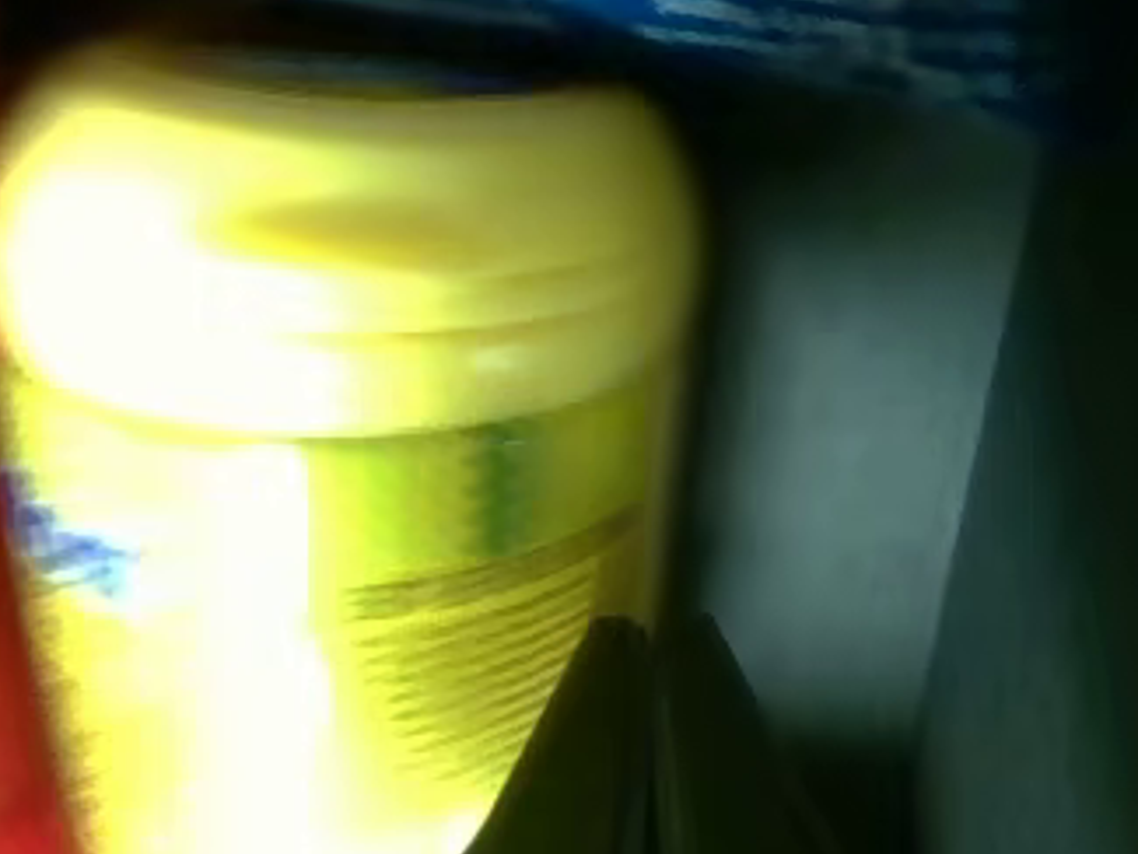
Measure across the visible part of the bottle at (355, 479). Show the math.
Physical size ≈ 5.3 cm
Edge pixels: (8, 479), (667, 479)
Apparent size = 667 − 8 = 659 px
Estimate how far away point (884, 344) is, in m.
0.133
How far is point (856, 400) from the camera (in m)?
0.136
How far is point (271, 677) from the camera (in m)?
0.084
